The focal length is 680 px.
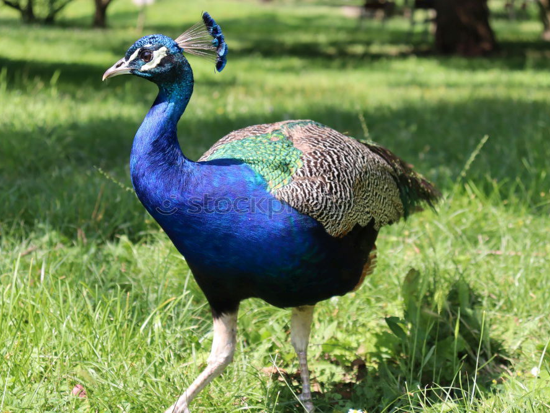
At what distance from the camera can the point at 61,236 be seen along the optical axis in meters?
3.61

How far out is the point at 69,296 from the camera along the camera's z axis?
2.76 meters

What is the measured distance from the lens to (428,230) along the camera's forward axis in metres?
3.84

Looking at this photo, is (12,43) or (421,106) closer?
(421,106)

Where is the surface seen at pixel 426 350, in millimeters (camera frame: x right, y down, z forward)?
(680, 647, 3086)

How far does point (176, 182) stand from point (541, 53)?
1259 cm

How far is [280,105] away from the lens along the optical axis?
6.85 m

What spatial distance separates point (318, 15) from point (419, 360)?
2178 centimetres

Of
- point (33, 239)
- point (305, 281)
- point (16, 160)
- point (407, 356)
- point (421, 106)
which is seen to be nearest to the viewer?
point (305, 281)

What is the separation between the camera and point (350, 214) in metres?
2.52

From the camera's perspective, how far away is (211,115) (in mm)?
6388

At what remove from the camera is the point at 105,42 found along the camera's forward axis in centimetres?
1193

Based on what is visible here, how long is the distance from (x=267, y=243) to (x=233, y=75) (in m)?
7.30

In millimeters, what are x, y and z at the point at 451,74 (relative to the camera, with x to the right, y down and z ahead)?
(2593, -1947, 10124)

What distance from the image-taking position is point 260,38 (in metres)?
15.4

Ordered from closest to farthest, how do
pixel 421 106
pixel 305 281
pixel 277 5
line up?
pixel 305 281 → pixel 421 106 → pixel 277 5

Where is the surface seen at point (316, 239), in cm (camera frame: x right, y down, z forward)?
(14, 11, 235)

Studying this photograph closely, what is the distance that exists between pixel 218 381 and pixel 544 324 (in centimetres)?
155

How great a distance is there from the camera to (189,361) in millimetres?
2872

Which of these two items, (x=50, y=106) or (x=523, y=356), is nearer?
(x=523, y=356)

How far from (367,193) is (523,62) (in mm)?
9947

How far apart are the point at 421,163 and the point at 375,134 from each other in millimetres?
970

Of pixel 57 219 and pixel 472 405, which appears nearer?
pixel 472 405
